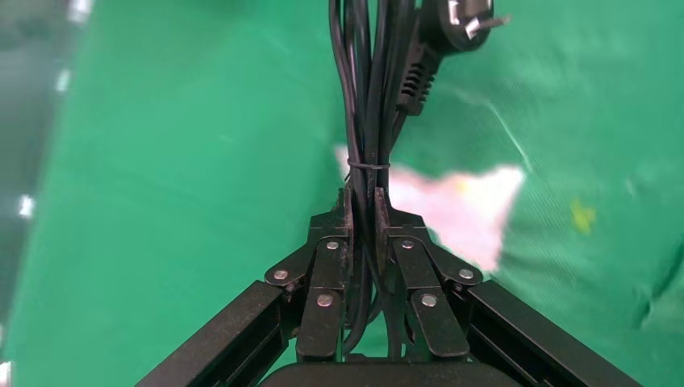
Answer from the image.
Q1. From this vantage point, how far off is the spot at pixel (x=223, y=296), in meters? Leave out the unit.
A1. 0.261

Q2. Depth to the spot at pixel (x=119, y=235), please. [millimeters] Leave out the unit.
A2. 290

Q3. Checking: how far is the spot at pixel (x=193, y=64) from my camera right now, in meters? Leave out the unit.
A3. 0.270

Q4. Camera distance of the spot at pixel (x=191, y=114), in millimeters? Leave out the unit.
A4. 270

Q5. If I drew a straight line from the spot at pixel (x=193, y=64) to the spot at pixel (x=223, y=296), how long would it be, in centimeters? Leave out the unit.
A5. 17.8

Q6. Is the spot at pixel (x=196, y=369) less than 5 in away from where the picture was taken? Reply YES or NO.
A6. YES

